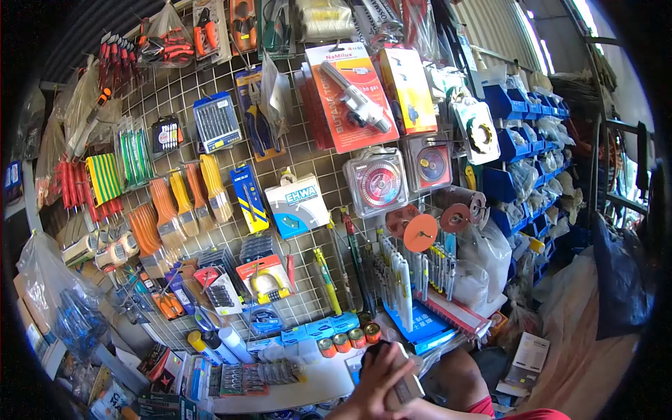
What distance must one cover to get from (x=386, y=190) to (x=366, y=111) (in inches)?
10.64

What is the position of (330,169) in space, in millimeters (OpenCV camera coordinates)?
(-14, -123, 590)

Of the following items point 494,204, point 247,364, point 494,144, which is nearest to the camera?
point 494,144

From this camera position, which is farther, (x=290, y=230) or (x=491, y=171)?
(x=491, y=171)

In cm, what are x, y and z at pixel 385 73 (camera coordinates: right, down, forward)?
(10.6, -29.5, 37.7)

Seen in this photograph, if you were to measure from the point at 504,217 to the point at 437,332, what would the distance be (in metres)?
0.482

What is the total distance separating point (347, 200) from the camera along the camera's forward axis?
63.3 centimetres

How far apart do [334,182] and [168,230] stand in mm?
475

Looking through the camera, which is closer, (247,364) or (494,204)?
(247,364)

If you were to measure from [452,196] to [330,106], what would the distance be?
0.466 metres

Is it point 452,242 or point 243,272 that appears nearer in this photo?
point 243,272

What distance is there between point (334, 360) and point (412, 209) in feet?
1.855

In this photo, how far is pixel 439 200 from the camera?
2.270 feet

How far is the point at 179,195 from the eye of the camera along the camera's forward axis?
1.453 feet

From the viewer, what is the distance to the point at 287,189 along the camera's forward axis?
20.70 inches

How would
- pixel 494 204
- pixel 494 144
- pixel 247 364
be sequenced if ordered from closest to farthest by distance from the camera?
pixel 494 144
pixel 247 364
pixel 494 204

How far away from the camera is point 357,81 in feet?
1.157

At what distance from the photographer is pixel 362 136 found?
1.220 ft

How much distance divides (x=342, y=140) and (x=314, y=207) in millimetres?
222

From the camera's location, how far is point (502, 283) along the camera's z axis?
61.5 centimetres

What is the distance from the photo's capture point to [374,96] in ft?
1.177

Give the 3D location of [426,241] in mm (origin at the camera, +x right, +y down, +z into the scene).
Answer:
(251, 78, 552)

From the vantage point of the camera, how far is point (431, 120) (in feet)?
1.284
